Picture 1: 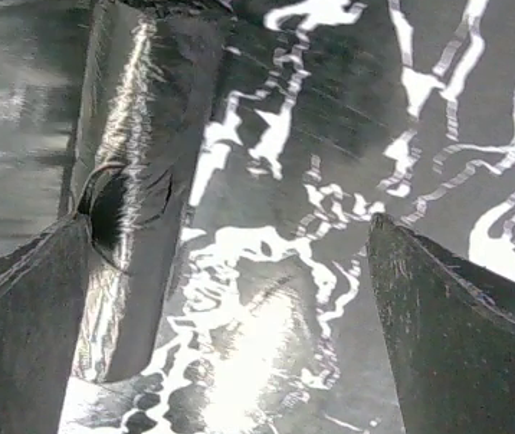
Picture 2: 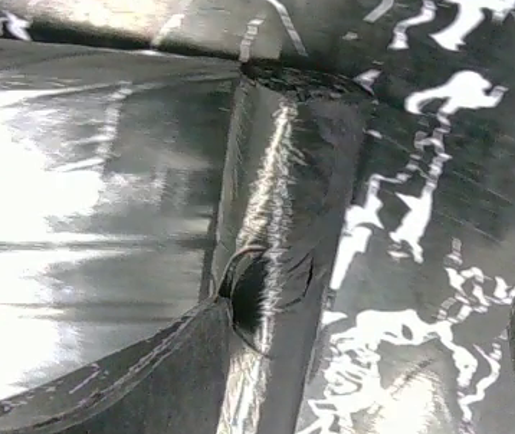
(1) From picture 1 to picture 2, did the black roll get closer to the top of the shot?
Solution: no
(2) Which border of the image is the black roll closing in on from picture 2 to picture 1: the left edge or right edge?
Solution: left edge
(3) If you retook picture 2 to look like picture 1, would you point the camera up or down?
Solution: down
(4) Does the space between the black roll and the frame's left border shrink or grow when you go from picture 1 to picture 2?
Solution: grow
